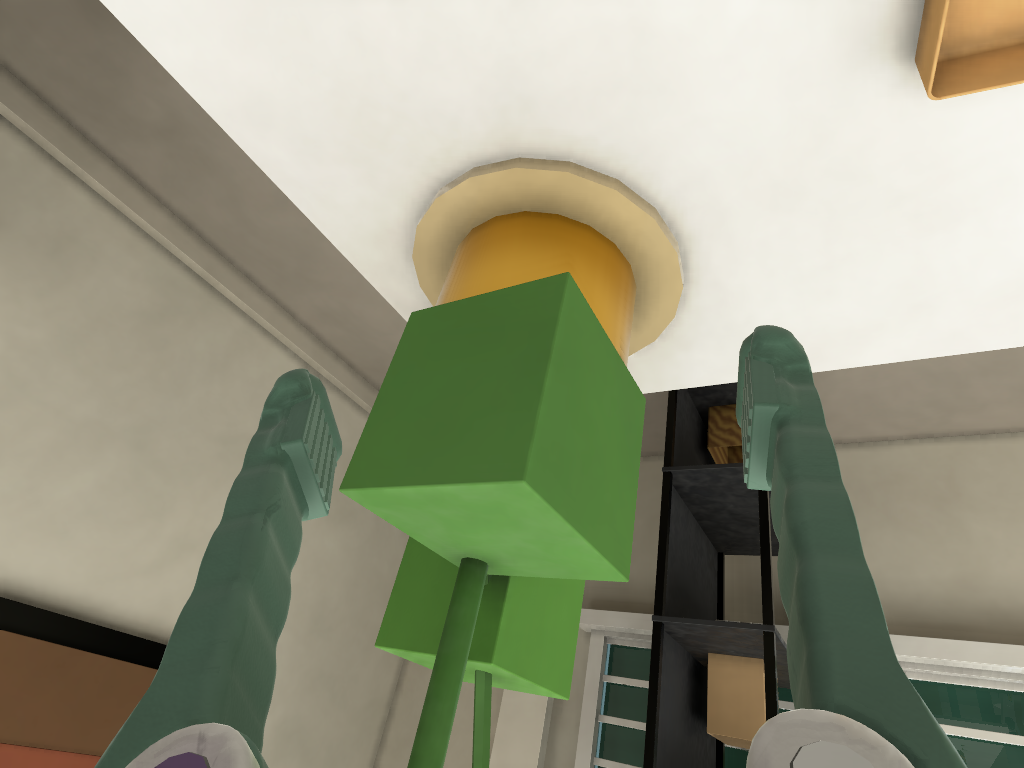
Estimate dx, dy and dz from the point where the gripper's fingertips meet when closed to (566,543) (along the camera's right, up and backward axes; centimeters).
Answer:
(3.9, -12.6, -27.7)

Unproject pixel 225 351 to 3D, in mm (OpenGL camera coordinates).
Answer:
(-1093, 124, -2143)

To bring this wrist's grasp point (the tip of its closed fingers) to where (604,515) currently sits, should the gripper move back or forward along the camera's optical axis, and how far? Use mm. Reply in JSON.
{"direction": "forward", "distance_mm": 301}

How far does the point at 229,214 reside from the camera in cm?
192.7

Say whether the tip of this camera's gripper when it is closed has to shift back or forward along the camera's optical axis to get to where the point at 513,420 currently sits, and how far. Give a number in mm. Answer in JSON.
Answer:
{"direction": "forward", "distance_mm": 234}

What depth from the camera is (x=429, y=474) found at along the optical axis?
422mm

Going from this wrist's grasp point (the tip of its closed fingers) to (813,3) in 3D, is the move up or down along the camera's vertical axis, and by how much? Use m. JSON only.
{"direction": "up", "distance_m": 0.324}

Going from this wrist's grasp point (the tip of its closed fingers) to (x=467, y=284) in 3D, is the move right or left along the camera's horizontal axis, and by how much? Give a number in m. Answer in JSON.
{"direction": "left", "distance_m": 0.057}

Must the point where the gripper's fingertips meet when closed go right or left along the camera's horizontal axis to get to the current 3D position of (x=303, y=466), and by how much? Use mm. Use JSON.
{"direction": "left", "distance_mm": 59}

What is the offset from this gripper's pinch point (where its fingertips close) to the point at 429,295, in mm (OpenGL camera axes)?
(-131, 138, -682)

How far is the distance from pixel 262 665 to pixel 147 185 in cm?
226.7

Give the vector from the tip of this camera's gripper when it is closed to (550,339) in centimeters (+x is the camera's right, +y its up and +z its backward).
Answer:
(2.5, 3.8, -26.5)

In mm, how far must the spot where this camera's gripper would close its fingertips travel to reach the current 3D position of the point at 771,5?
497

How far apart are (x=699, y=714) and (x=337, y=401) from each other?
186.6 cm

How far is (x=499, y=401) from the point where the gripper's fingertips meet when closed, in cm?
25.4

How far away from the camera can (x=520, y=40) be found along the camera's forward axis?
547 mm

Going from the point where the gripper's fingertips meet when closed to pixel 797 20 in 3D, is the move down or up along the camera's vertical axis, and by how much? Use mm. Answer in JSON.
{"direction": "up", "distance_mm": 317}

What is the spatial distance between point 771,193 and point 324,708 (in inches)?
99.12

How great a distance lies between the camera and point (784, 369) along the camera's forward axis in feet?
0.476

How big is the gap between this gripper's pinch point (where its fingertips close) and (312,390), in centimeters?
6.5
